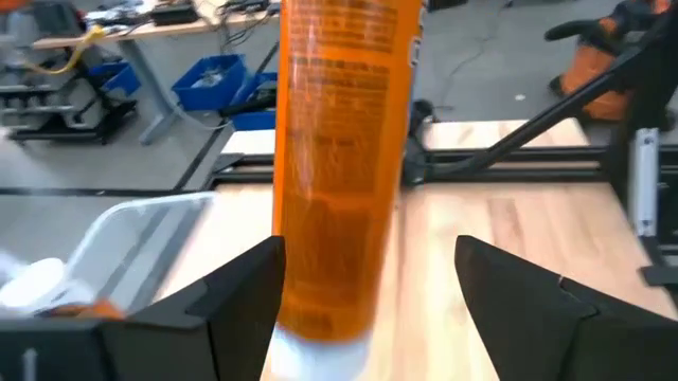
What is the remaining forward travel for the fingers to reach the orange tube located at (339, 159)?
1.3 centimetres along the approach axis.
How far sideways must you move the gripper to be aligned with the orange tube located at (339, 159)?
Roughly 1.1 centimetres to the left for the orange tube located at (339, 159).
